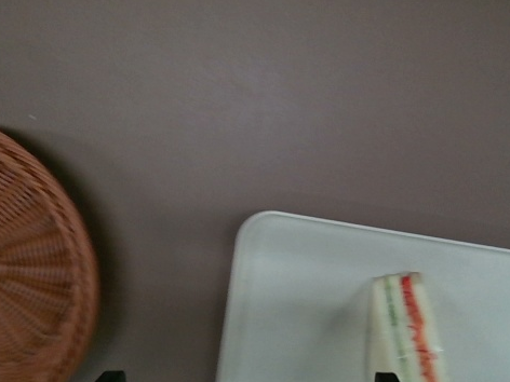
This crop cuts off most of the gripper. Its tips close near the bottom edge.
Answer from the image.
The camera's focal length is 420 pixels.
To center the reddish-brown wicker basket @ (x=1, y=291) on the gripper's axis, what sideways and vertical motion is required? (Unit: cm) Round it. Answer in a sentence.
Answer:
Aligning the claw with the reddish-brown wicker basket @ (x=1, y=291) in the gripper's own frame takes 27 cm to the left and 4 cm down.
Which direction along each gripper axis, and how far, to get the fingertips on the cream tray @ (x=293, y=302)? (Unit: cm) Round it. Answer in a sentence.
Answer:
Measured from the fingertips in gripper coordinates, the cream tray @ (x=293, y=302) lies 2 cm to the right, 5 cm down and 26 cm forward.
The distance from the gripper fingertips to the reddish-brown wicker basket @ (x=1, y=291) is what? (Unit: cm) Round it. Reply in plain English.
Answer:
Straight-line range from the fingertips to the reddish-brown wicker basket @ (x=1, y=291): 36 cm.
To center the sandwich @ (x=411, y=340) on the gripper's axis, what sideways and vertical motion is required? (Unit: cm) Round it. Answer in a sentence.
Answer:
The alignment correction needed for the sandwich @ (x=411, y=340) in the gripper's frame is 13 cm to the right and 7 cm down.
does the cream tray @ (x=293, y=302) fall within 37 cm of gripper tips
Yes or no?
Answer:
yes
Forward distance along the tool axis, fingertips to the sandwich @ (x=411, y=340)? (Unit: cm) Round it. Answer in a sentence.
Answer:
For the fingertips to be even with the sandwich @ (x=411, y=340), the arm must advance 21 cm.
